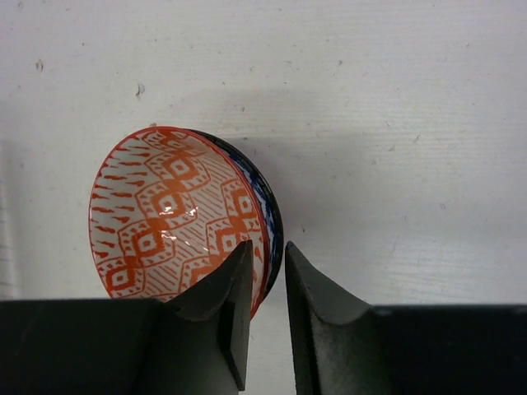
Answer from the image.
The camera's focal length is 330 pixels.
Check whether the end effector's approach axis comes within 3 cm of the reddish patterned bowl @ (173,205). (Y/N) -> N
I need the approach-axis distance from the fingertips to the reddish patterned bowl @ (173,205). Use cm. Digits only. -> 4.8
